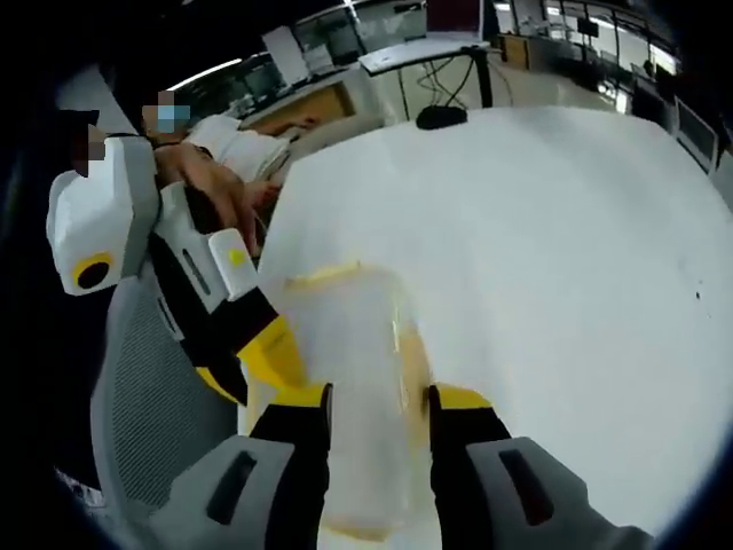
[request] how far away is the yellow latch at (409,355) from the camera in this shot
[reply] About 19.2 centimeters from the camera.
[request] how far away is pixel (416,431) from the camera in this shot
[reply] About 15.7 centimeters from the camera.
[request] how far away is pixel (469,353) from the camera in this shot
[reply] About 17.7 centimeters from the camera.
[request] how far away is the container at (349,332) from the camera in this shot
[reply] About 22.0 centimeters from the camera.
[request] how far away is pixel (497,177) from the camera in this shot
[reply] About 26.5 centimeters from the camera.
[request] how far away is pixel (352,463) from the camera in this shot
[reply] About 15.5 centimeters from the camera.
